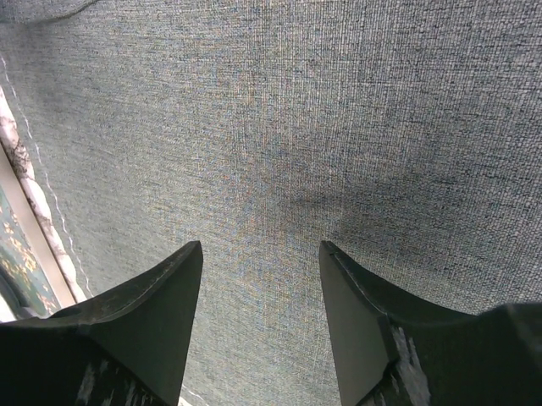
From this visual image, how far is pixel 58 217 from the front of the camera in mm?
314

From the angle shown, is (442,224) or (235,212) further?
(235,212)

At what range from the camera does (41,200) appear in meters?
0.318

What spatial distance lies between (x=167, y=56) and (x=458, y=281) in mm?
169

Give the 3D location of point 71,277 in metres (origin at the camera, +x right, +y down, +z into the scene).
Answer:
(-0.222, 0.080, 0.363)

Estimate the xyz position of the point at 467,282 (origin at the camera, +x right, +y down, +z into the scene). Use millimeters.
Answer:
(78, 31, 132)

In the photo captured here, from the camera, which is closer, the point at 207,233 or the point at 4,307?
the point at 207,233

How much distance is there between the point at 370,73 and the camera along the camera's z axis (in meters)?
0.119

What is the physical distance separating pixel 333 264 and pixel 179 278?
53 mm

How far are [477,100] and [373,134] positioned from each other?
0.035m

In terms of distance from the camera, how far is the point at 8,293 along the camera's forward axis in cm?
48.4

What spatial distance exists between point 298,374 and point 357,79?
7.34 inches

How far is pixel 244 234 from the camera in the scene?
0.622 feet

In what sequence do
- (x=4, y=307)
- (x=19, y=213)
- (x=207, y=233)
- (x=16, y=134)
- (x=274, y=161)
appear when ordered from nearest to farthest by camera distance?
(x=274, y=161)
(x=207, y=233)
(x=16, y=134)
(x=19, y=213)
(x=4, y=307)

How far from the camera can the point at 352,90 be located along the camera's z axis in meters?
0.125

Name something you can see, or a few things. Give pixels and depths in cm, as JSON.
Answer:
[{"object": "napkin", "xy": [279, 127], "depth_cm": 14.8}]

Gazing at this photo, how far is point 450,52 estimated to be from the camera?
10.4cm

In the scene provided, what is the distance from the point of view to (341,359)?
0.104 meters
